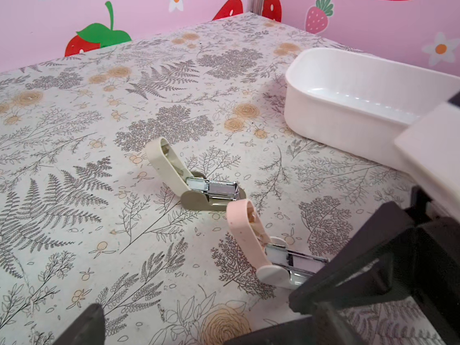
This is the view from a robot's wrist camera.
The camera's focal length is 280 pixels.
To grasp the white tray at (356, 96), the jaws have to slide right.
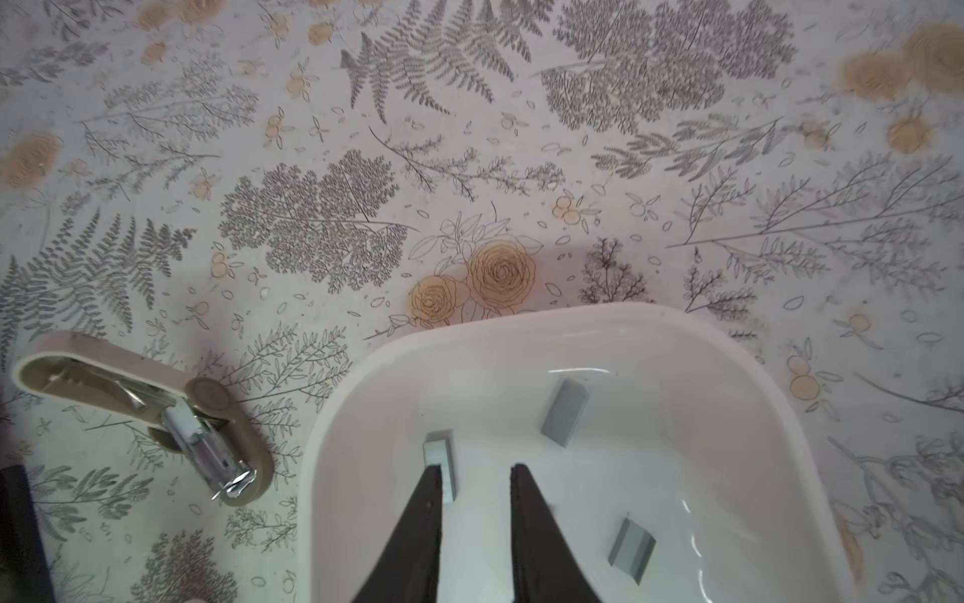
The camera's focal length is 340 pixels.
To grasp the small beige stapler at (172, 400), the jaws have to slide left.
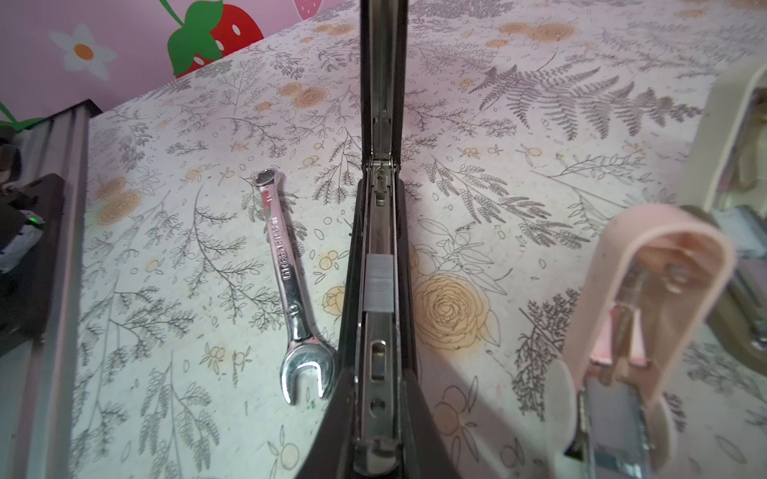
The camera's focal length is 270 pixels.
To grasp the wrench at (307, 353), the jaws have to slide left.
